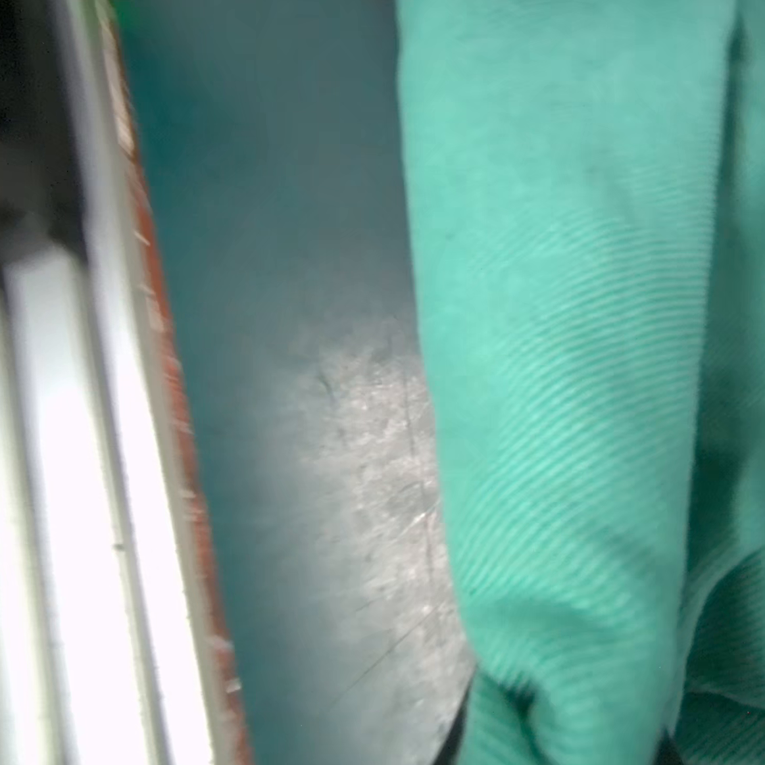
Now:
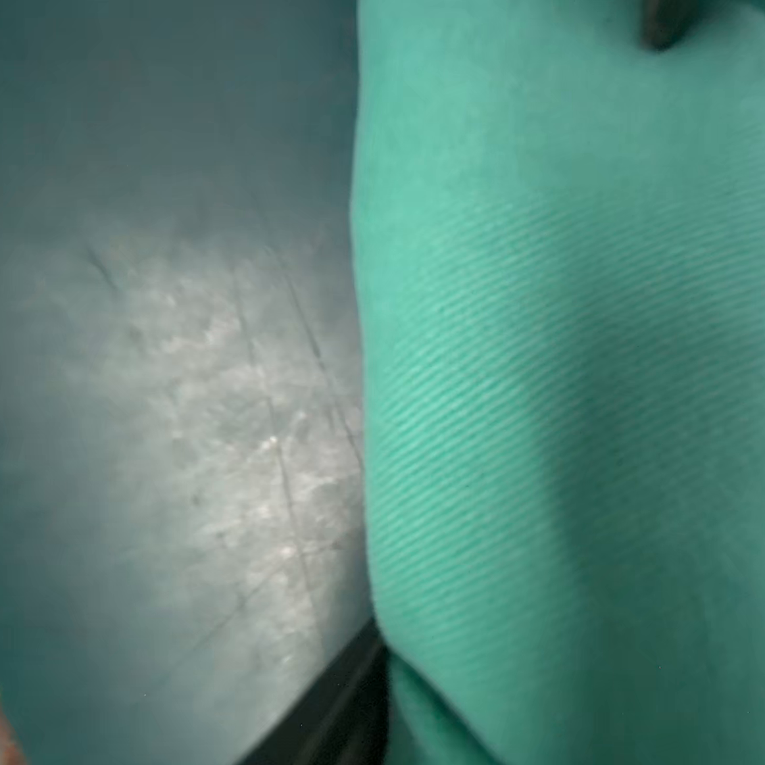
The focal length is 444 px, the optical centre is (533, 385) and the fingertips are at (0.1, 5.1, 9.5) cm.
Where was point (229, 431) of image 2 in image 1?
[393, 506]
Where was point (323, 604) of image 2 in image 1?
[449, 660]
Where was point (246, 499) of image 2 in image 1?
[401, 561]
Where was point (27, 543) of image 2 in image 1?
[267, 577]
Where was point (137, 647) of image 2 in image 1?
[321, 669]
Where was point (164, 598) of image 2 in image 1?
[341, 634]
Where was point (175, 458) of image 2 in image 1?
[357, 524]
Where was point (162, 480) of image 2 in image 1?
[348, 540]
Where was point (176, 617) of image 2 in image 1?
[348, 651]
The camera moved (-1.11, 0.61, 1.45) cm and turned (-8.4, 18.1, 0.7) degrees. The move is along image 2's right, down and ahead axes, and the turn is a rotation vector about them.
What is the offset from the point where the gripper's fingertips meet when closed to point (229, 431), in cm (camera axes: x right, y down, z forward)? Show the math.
Same point in image 1: (393, 506)
Lens distortion: small, but non-square pixels can throw off triangulation
Estimated depth ≈ 9.6 cm
Right of the camera = (x - centre x) * depth / focal length = (229 - 533) * 9.6 / 444 = -6.6 cm
Down from the camera = (y - centre y) * depth / focal length = (431 - 385) * 9.6 / 444 = 1.0 cm
Offset = (right, down, depth) - fingertips = (-6.6, 1.0, 9.6) - (0.1, 5.1, 9.5) = (-6.7, -4.1, 0.1) cm
Between the fingers? no
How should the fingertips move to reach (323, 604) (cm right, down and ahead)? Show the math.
Same point in image 1: (449, 660)
Lens distortion: small
Without the rotation = (449, 660) rotated by (8.4, -18.1, -0.7) degrees = (306, 603)
Parallax in x = 306 - 323 = -17 px
Pixels from centre = 306 - 533 = -227 px
Depth = (focal length * move right - pixels from centre * move ahead) / parallax = (444 * (-1.11) - (-227) * 1.45) / (-17) = (-492.84 - (-329.15)) / (-17) = -163.69 / (-17) = 9.6 cm
Right of the camera ≈ -4.6 cm
Down from the camera ≈ 4.5 cm
Offset = (right, down, depth) - fingertips = (-4.6, 4.5, 9.6) - (0.1, 5.1, 9.5) = (-4.7, -0.6, 0.1) cm
Between the fingers? maybe
